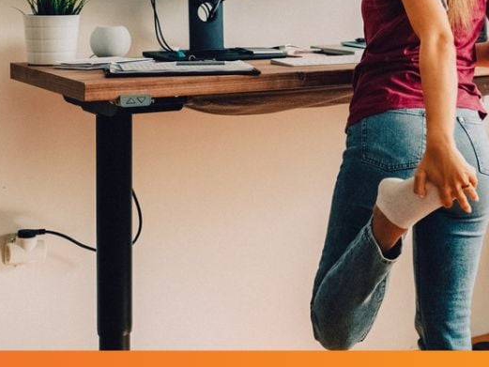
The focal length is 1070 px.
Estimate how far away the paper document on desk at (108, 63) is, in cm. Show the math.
Endpoints: (63, 62), (149, 62)
Physical span ~ 18.2 cm
Span in the image = 149 - 63 = 86 px
Distance from the camera = focal length * physical span / span in the image = 1070 * 18.2 / 86 = 226.4 cm
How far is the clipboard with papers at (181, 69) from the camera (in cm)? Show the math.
Endpoints: (103, 68), (257, 68)
Physical span ~ 30.7 cm
Span in the image = 257 - 103 = 154 px
Distance from the camera = focal length * physical span / span in the image = 1070 * 30.7 / 154 = 213.3 cm
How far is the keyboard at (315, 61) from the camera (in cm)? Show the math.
Endpoints: (270, 62), (360, 57)
Physical span ~ 19.6 cm
Span in the image = sqrt((360 - 270)**2 + (62 - 57)**2) = 90 px
Distance from the camera = focal length * physical span / span in the image = 1070 * 19.6 / 90 = 233.0 cm
